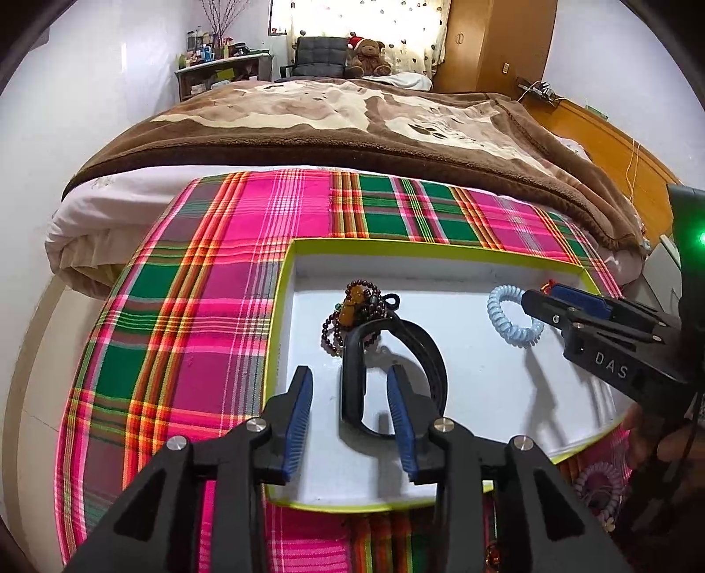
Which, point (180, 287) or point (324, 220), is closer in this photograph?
point (180, 287)

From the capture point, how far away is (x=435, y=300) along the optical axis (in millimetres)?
185

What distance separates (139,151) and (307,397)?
556 millimetres

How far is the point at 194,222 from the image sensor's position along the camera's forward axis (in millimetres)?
218

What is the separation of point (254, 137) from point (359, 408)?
0.446 meters

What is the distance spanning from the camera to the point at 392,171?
39.9cm

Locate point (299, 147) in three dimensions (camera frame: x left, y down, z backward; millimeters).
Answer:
(77, -248, -376)

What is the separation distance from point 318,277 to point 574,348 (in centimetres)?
16.4

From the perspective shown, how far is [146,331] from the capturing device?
14.6cm

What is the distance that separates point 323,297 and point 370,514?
13.4cm

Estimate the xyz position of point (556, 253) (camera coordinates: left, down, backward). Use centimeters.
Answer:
(-24.8, -6.0, -25.0)

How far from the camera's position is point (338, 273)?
0.184 metres

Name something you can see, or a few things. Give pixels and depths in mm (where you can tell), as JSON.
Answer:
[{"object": "brown blanket", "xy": [352, 132]}, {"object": "purple spiral tie", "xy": [599, 485]}, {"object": "amber pendant", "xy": [352, 303], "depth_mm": 153}, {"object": "light blue spiral tie", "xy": [502, 321]}, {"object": "black band", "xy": [434, 361]}]

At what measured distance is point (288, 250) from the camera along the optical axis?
0.159 meters

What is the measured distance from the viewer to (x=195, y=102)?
0.612m

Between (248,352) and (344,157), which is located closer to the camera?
(248,352)

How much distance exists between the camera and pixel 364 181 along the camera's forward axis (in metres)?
0.281

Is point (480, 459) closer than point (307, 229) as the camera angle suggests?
Yes
